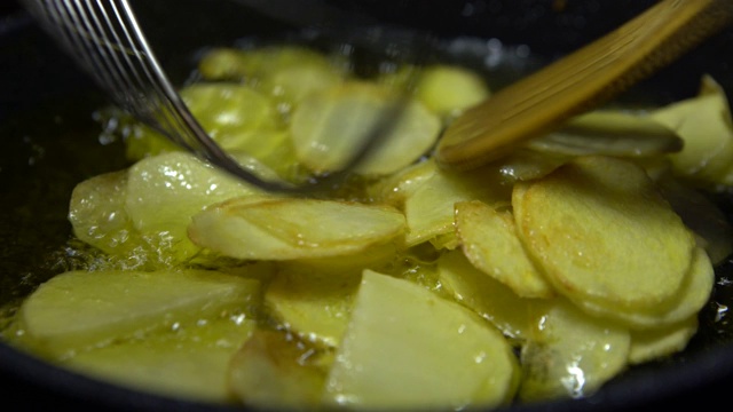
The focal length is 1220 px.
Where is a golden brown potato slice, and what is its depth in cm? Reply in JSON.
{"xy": [293, 228], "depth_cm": 29.3}
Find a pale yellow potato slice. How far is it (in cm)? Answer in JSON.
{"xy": [125, 304], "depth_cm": 28.3}
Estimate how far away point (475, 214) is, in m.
0.295
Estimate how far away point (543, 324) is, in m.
0.286
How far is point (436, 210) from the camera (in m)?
0.314
